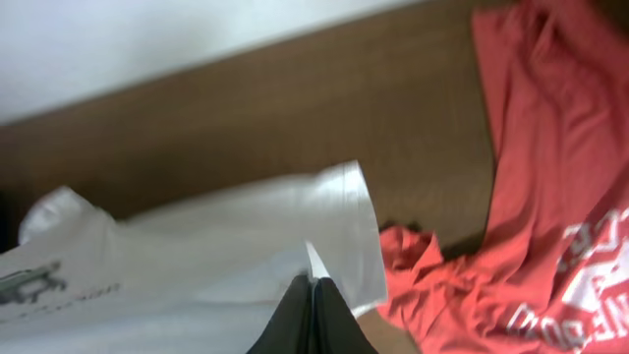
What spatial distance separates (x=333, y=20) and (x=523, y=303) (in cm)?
52.2

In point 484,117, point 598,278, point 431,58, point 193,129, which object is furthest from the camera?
point 193,129

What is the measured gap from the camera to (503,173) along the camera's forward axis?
44.2 centimetres

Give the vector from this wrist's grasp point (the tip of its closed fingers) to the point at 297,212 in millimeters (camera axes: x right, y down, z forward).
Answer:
(-21, 20, 379)

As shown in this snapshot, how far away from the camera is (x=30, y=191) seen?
2.011 ft

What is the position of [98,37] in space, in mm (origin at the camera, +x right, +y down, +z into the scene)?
(-349, -227, 518)

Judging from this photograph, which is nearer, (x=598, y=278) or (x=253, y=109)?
(x=598, y=278)

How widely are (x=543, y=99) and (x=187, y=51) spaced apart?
0.590m

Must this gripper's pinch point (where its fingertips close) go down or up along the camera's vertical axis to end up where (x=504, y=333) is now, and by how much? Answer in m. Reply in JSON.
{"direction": "down", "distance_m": 0.155}

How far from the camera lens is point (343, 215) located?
46.2cm

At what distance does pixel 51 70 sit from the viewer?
1.854ft

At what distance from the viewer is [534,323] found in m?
0.378

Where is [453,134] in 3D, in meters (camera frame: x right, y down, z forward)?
(0.213, -0.063, 0.478)

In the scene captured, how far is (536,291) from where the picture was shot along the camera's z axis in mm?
382

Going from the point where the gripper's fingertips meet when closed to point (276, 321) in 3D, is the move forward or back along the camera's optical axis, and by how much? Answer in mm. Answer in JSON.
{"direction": "back", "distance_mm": 29}

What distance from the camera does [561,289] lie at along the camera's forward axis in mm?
381

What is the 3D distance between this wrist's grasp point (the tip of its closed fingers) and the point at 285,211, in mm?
386

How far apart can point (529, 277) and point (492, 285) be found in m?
0.047

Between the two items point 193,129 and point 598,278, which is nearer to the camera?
point 598,278

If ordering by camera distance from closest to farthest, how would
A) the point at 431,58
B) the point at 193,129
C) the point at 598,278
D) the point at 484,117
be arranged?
1. the point at 598,278
2. the point at 484,117
3. the point at 431,58
4. the point at 193,129

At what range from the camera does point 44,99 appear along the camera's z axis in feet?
2.077

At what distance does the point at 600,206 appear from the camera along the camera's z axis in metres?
0.407

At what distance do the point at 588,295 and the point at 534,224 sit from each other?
96 millimetres

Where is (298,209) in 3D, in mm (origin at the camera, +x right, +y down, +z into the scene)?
(-20, 51, 477)

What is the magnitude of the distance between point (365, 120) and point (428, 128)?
0.097 metres

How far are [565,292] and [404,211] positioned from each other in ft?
0.688
